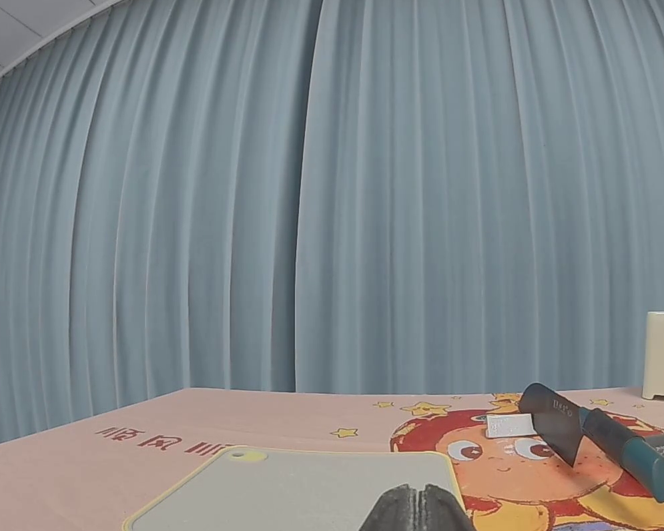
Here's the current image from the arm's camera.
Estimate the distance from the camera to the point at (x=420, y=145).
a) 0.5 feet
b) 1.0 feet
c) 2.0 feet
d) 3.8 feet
d)
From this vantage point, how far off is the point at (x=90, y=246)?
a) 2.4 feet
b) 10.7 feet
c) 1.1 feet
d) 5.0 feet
d)
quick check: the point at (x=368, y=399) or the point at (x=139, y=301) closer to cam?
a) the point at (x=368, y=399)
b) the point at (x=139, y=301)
a)
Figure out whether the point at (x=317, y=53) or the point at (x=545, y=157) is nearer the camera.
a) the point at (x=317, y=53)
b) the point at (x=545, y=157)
b)
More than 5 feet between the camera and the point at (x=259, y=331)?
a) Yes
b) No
b)
